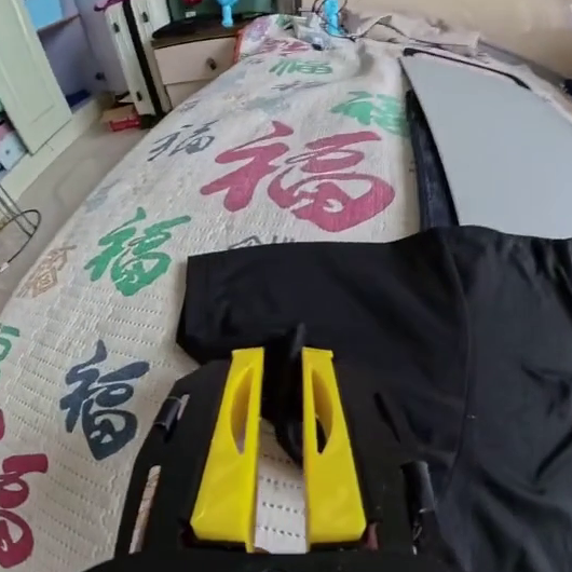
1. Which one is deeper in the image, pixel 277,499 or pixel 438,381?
pixel 438,381
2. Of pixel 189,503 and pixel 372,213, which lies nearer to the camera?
pixel 189,503
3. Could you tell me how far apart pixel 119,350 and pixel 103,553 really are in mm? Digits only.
164
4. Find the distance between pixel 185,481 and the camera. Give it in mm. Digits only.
62
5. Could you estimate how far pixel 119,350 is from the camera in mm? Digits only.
233
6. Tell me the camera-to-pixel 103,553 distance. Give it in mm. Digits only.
133
